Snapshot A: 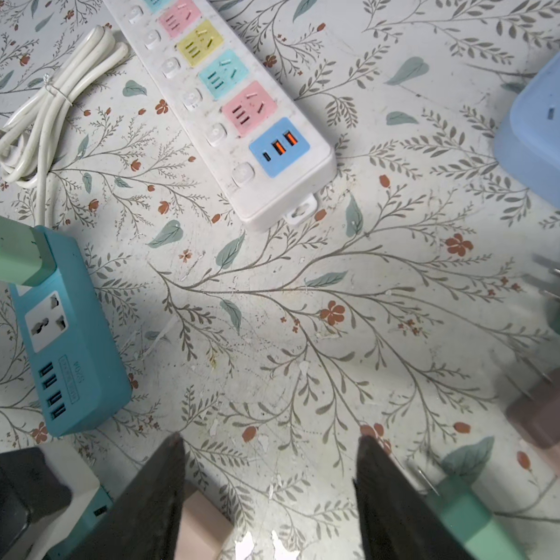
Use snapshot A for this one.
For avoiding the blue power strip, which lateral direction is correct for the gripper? right
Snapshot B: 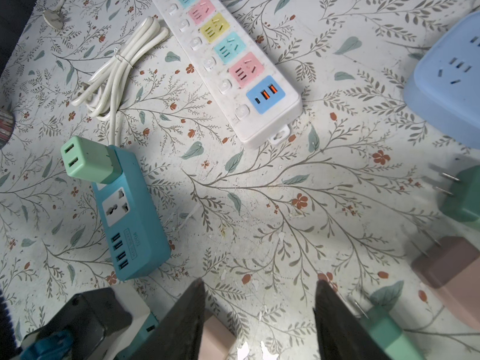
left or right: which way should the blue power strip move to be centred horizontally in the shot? right
